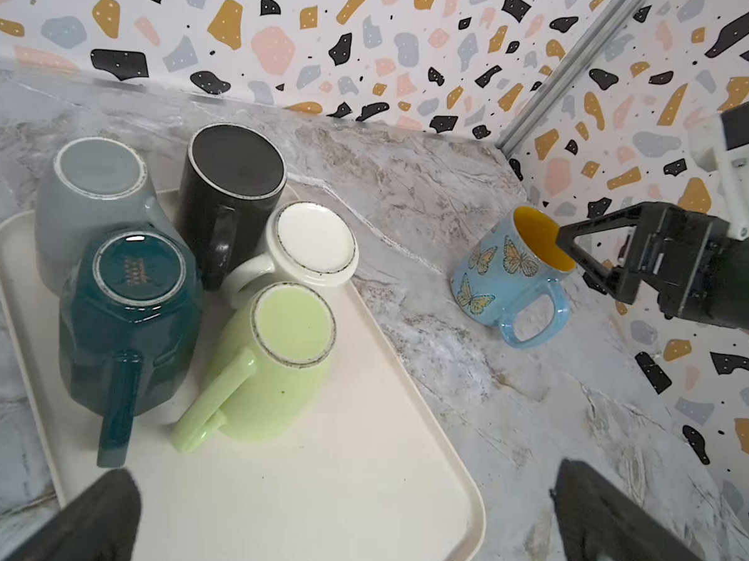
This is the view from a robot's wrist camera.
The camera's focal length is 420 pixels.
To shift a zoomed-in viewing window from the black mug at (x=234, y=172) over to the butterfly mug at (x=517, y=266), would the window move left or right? right
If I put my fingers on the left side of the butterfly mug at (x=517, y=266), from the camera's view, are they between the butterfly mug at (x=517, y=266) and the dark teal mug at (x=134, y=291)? yes
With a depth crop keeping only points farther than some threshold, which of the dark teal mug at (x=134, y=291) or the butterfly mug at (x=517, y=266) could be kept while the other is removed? the butterfly mug
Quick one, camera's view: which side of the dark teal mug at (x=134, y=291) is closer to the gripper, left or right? right
